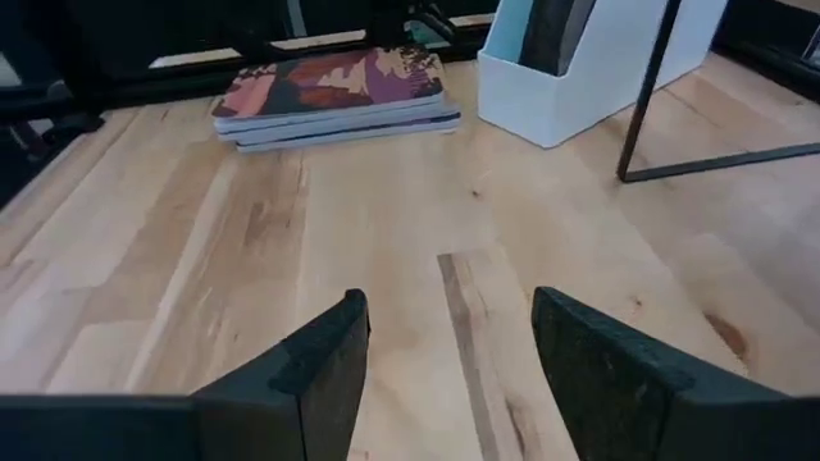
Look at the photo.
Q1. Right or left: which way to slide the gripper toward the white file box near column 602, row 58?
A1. right

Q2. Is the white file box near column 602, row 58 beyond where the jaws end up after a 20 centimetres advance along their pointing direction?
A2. yes

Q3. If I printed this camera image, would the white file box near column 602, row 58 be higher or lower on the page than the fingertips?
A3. higher

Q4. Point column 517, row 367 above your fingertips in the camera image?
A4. no

